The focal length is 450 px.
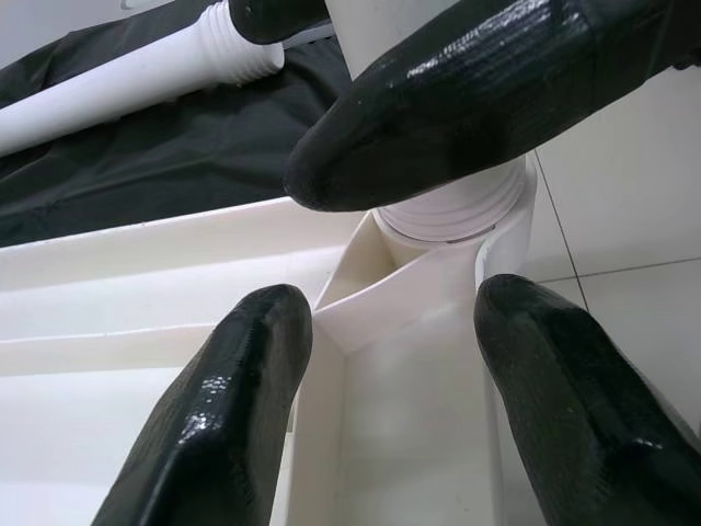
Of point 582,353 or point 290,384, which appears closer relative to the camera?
point 582,353

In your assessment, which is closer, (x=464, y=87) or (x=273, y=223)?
(x=464, y=87)

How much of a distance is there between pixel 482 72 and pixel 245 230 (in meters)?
0.134

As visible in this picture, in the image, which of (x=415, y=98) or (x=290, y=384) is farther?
(x=290, y=384)

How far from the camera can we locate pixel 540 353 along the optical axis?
0.068 m

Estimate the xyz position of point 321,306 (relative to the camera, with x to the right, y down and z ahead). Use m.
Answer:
(-0.010, 0.014, 0.134)

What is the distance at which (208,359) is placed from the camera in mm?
67

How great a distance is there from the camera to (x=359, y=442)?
0.128 m

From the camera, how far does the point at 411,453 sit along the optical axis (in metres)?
0.124

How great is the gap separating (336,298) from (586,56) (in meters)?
0.097

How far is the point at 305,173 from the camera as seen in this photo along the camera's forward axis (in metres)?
0.078

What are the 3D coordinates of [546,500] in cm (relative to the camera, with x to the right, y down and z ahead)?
(2.9, 3.7, 6.9)

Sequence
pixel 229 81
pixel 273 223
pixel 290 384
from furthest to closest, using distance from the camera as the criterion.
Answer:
pixel 229 81 > pixel 273 223 > pixel 290 384

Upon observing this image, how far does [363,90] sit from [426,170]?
17 mm

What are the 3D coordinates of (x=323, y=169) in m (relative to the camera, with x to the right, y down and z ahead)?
(-0.005, -0.015, 0.075)

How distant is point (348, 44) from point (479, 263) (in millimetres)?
64

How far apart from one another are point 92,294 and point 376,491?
0.156m

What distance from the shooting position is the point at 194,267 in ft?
0.641

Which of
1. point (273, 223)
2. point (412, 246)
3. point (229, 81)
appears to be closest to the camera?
point (412, 246)

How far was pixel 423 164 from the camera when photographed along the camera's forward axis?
0.074 meters

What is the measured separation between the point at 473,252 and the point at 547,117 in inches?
2.22

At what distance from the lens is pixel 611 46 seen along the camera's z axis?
62 millimetres

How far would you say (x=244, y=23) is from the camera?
0.123 m
